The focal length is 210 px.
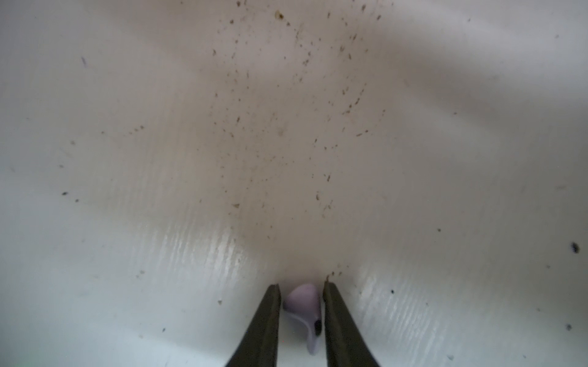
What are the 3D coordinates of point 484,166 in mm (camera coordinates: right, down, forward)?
(83, -5, 93)

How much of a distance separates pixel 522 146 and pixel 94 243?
19.8 centimetres

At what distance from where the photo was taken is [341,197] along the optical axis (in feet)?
0.31

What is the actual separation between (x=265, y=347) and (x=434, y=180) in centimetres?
9.5

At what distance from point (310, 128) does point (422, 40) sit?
60mm

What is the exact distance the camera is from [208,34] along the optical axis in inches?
3.49

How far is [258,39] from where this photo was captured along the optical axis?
89 mm

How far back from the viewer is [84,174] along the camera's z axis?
0.300 feet

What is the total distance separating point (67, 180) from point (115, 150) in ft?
0.08

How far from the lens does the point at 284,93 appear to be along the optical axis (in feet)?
0.30

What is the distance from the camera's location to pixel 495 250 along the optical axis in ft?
0.32

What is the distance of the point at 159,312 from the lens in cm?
9.6

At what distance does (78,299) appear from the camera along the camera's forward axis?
0.311ft

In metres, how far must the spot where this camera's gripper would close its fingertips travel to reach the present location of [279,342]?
0.03

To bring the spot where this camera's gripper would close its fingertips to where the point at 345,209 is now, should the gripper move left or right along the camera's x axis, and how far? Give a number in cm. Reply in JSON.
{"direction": "right", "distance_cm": 2.1}

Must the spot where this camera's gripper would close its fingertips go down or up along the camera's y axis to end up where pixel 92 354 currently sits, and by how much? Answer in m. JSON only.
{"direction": "down", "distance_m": 0.027}

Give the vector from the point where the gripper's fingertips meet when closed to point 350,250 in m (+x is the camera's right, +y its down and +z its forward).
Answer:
(0.024, -0.019, 0.002)

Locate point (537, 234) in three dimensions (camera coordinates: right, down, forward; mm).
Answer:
(109, 24, 95)

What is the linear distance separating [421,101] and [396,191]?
39 millimetres

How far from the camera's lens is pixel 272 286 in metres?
0.09

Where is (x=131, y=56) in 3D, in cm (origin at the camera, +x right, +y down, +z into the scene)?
(-7.3, -4.9, 8.8)

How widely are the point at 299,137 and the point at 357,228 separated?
4.7 cm
